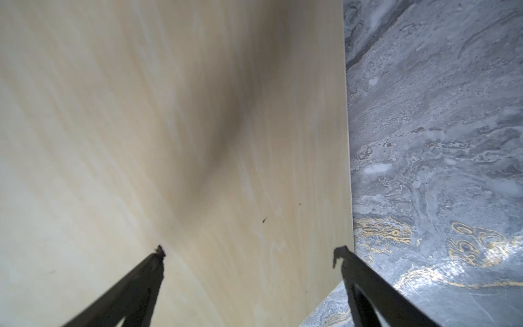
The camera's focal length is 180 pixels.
<question>The gripper should point straight at the pale wooden board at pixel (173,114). How far must it move in each in-plane direction? [cm] Number only. Use signs: + is right and down.</question>
<answer>-4.9, -6.2</answer>
<question>Quick one: depth of the pale wooden board? [cm] Number only.</question>
<answer>11.0</answer>
